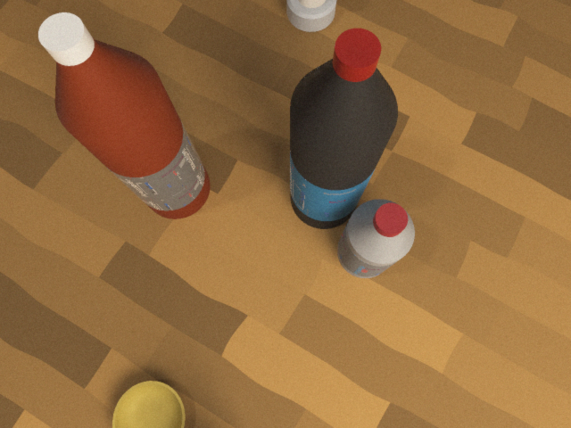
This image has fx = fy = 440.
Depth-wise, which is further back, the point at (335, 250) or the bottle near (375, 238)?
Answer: point at (335, 250)
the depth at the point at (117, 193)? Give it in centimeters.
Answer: 59.0
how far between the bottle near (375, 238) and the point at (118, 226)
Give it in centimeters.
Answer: 33.8
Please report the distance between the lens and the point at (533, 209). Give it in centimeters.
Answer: 57.8
